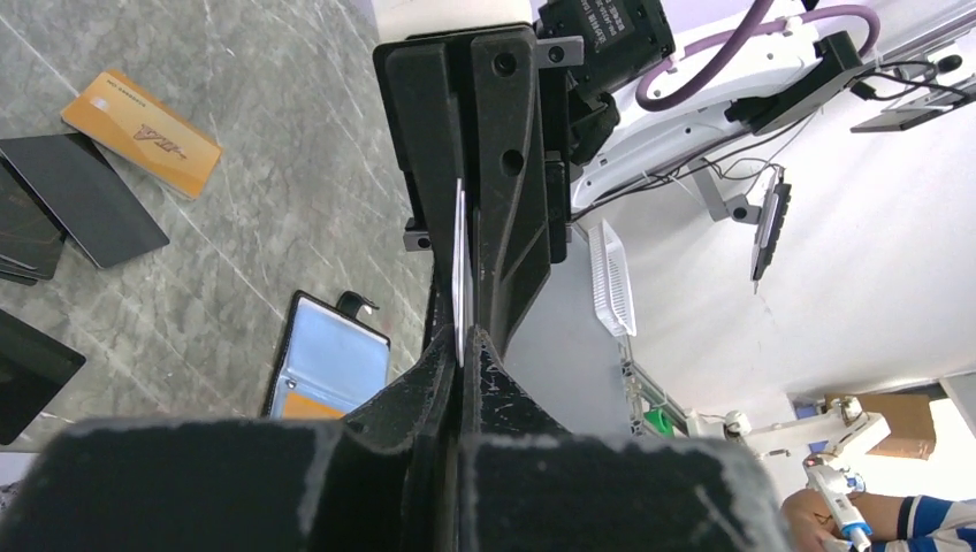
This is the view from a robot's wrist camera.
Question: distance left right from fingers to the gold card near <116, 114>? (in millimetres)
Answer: 246 millimetres left

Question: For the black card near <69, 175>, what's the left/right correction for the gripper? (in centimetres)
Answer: 24.8 centimetres left

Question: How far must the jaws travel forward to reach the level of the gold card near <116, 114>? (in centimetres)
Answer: 21.3 centimetres

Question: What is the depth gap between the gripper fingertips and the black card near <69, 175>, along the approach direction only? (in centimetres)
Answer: 15.3 centimetres

